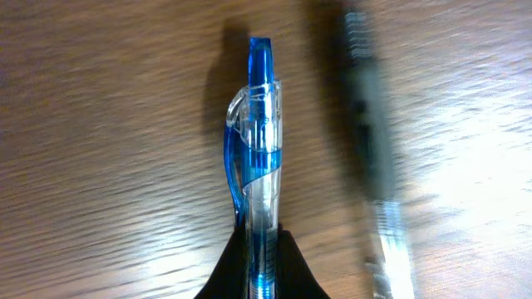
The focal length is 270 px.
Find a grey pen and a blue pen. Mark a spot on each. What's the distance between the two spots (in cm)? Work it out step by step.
Grey pen: pixel (391, 268), depth ~ 10.6 cm
Blue pen: pixel (253, 121), depth ~ 7.2 cm
Offset across the image ~ 7.6 cm
Depth offset = 10.6 - 7.2 = 3.4 cm
Total distance = sqrt(offset across the image**2 + depth offset**2) = sqrt(7.6**2 + 3.4**2) = 8.3 cm
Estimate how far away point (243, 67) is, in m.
0.072
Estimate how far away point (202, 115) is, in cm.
7.8
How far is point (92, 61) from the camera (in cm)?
7.0
